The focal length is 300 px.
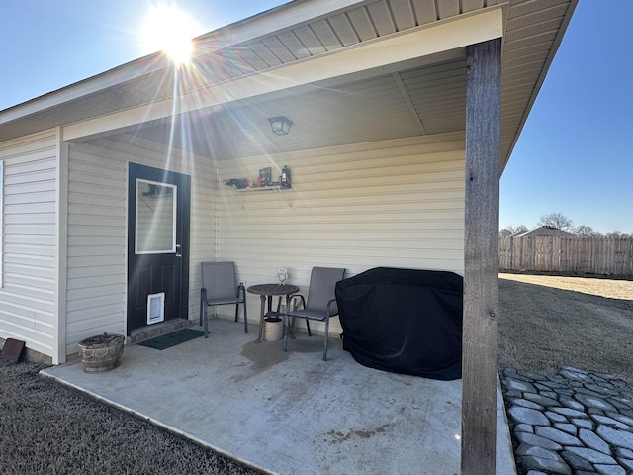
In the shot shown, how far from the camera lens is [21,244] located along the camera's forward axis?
3447mm

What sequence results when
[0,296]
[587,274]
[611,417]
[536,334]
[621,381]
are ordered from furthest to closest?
[587,274]
[536,334]
[0,296]
[621,381]
[611,417]

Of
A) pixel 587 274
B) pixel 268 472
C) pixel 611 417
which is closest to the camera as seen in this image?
pixel 268 472

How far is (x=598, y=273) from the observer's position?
1099 centimetres

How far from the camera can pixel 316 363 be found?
10.4 feet

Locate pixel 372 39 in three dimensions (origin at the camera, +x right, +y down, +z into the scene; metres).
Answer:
(0.30, -1.06, 1.60)

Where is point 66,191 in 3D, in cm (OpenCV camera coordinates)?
(-257, -47, 307)

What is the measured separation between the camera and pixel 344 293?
3303 millimetres

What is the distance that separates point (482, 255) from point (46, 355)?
13.6 ft

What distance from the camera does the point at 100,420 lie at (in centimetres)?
215

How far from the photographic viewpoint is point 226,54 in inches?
70.9

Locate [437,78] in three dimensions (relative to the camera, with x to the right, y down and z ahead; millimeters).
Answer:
(913, -1196, 2250)

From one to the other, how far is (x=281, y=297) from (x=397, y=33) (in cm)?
336

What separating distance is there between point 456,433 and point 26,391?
3.47 metres

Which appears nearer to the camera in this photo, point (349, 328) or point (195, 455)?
point (195, 455)

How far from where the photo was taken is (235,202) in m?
4.93

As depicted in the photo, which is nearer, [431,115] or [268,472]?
[268,472]

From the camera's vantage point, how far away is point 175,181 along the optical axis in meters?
4.34

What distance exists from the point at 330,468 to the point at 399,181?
2984 millimetres

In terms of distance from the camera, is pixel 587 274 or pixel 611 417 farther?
pixel 587 274

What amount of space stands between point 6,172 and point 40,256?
1321 mm

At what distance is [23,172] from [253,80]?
330 cm

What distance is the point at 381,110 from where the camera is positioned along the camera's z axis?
2.89 meters
